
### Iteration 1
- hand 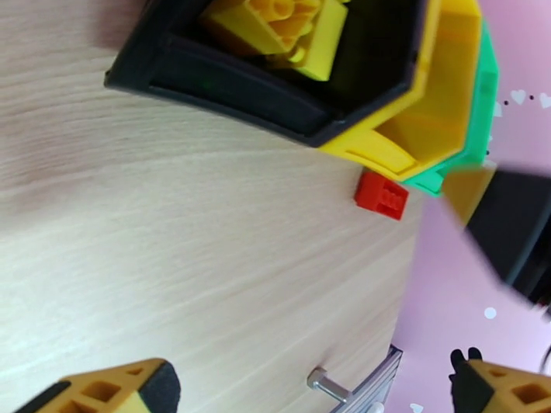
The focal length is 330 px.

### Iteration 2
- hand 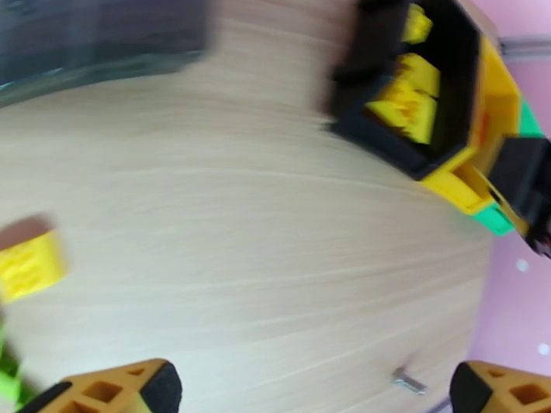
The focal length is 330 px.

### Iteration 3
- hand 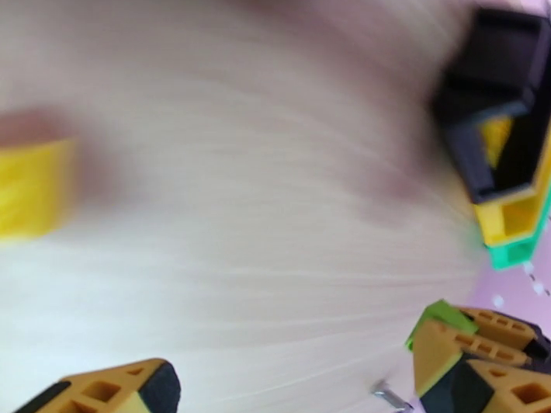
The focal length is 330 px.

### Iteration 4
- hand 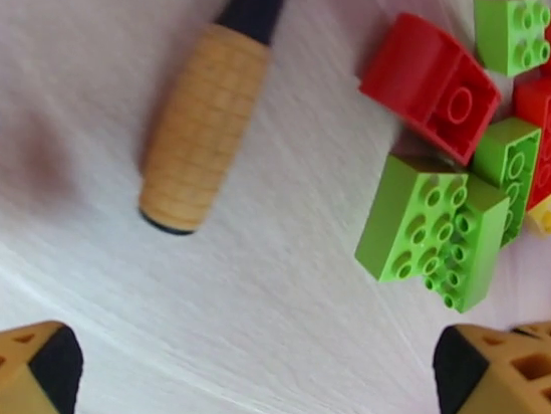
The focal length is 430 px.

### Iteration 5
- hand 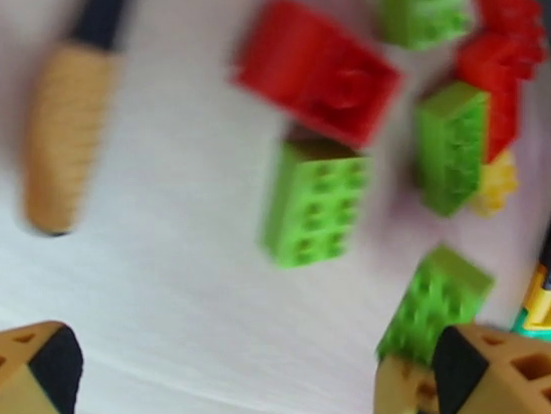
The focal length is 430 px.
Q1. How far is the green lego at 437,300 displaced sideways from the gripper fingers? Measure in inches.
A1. right: 2.8 inches

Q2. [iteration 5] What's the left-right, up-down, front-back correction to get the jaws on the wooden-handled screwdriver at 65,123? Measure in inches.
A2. left: 2.0 inches, up: 1.7 inches, forward: 1.3 inches

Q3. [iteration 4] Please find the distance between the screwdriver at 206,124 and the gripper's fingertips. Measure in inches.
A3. ~2.2 inches

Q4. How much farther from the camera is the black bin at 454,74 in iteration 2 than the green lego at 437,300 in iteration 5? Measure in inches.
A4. 5.5 inches

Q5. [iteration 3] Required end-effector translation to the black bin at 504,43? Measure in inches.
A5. right: 6.2 inches, up: 4.9 inches, forward: 7.3 inches

